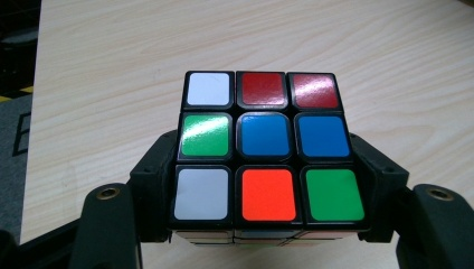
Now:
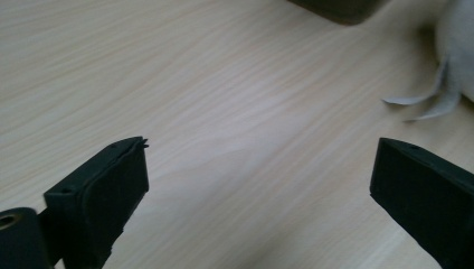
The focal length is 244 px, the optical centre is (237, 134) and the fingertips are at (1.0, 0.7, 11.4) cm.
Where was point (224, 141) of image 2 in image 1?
[406, 115]
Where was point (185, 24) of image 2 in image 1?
[350, 8]
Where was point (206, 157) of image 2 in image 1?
[391, 125]
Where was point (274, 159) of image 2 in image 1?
[461, 140]
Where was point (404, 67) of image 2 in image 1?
out of view
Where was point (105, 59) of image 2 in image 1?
[280, 28]
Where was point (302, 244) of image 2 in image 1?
out of view
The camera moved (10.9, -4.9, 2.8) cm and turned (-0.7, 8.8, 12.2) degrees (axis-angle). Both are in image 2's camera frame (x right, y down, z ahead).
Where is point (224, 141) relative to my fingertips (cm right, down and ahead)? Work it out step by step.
In image 1: (406, 115)
Lens distortion: small
Corrected for the turn = (406, 115) rotated by (0.7, -8.8, -12.2) degrees = (349, 85)
Disparity in x = 349 - 224 = 125 px
Pixels from centre = 349 - 237 = 112 px
Depth = (focal length * move right - pixels from centre * move ahead) / disparity = (244 * 10.9 - 112 * 2.8) / 125 = (2659.6 - 313.6) / 125 = 2346 / 125 = 18.8 cm
Right of the camera = (x - centre x) * depth / focal length = (224 - 237) * 18.8 / 244 = -1.0 cm
Down from the camera = (y - centre y) * depth / focal length = (141 - 134) * 18.8 / 244 = 0.5 cm
From the fingertips = (right, down, depth) - fingertips = (-1.0, 0.5, 18.8) - (1.0, 0.7, 11.4) = (-2.0, -0.2, 7.4) cm
Would closing now pinch that exact spot? no
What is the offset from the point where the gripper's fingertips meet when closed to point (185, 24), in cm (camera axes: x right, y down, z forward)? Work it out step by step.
In image 1: (350, 8)
Lens distortion: small
Corrected for the turn = (350, 8) rotated by (0.7, -8.8, -12.2) degrees = (280, -6)
Disparity in x = 280 - 185 = 95 px
Pixels from centre = 280 - 237 = 43 px
Depth = (focal length * move right - pixels from centre * move ahead) / disparity = (244 * 10.9 - 43 * 2.8) / 95 = (2659.6 - 120.4) / 95 = 2539.2 / 95 = 26.7 cm
Right of the camera ~ -5.8 cm
Down from the camera ~ -12.2 cm
From the fingertips = (right, down, depth) - fingertips = (-5.8, -12.2, 26.7) - (1.0, 0.7, 11.4) = (-6.8, -12.9, 15.3) cm
Would closing now pinch that exact spot? no
